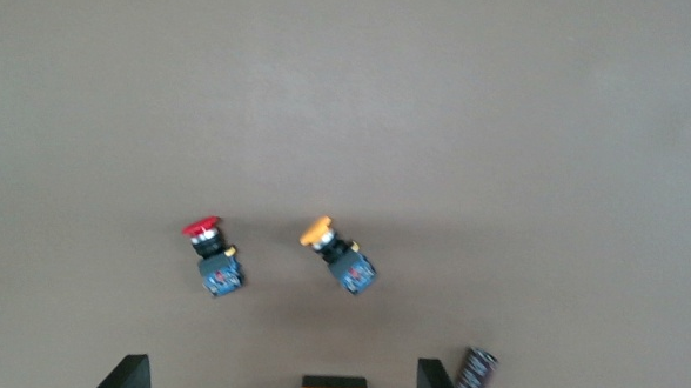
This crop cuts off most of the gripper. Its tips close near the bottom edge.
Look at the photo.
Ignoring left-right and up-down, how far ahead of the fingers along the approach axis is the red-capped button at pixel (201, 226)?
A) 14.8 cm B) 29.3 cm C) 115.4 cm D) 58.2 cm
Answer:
B)
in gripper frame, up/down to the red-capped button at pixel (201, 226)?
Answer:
0.4 cm up.
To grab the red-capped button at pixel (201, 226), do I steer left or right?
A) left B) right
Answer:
A)
